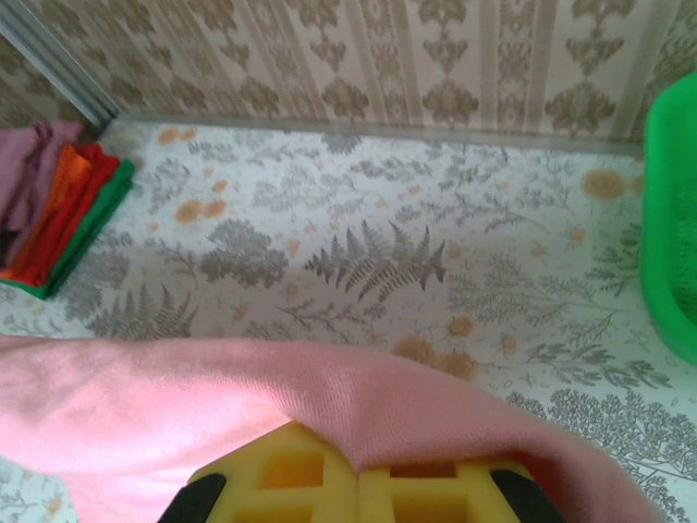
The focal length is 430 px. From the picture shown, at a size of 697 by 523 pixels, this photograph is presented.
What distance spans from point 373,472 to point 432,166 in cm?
47.1

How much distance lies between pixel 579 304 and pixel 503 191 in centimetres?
14.6

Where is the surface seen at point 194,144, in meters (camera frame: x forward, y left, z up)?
(0.645, 0.240, 0.178)

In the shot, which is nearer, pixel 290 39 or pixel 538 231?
pixel 538 231

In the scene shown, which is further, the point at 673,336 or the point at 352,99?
the point at 352,99

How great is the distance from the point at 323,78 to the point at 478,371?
1.325 ft

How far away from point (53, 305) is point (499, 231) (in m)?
0.566

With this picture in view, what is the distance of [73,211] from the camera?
0.576 m

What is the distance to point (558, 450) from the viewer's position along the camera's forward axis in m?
0.071

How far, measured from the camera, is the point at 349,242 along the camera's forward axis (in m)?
0.481

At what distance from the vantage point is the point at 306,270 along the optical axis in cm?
47.7

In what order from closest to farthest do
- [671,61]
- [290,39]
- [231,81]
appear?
[671,61] < [290,39] < [231,81]

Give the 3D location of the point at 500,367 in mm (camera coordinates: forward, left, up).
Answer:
(372, -131, -94)

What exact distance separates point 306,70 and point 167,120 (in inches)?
11.80

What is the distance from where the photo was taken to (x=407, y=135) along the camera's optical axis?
0.541m

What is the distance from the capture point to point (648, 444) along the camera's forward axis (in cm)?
31.7

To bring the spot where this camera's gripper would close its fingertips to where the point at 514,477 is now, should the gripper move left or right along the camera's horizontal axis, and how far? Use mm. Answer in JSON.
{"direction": "right", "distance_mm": 22}

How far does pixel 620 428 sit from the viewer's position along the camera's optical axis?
12.87 inches

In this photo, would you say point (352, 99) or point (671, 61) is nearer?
point (671, 61)

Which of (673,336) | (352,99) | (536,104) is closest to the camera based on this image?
(673,336)

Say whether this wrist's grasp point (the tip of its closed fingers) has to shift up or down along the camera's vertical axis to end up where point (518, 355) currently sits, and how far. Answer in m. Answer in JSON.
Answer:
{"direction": "down", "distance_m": 0.048}

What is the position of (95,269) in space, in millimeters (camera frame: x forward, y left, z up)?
(569, 346, -11)

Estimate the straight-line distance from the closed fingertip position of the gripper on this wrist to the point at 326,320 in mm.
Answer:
349

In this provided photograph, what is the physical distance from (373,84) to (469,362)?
0.353 meters

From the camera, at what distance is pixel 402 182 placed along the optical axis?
0.502m

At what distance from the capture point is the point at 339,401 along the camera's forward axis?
0.259ft

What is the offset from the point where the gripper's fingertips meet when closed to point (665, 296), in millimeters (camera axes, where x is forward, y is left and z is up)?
(183, -205, 12)
